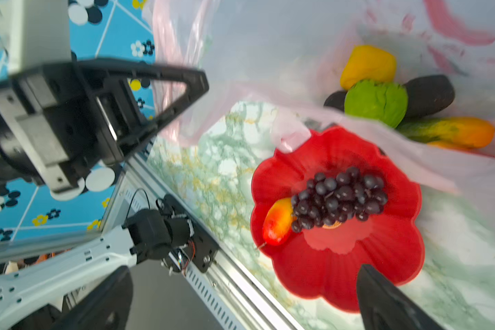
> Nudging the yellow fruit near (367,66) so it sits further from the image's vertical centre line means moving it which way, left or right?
right
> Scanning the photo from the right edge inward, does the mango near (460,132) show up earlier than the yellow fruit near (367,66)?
yes
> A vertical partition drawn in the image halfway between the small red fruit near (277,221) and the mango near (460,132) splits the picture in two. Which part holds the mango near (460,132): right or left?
right
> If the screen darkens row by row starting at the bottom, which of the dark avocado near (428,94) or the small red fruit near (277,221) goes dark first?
the small red fruit
